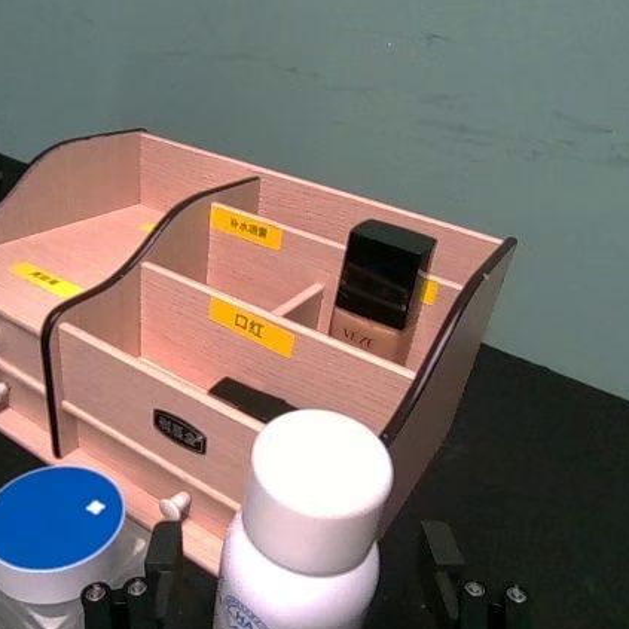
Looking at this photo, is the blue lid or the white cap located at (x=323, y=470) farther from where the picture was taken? The blue lid.
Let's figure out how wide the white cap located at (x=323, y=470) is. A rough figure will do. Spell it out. Three centimetres.
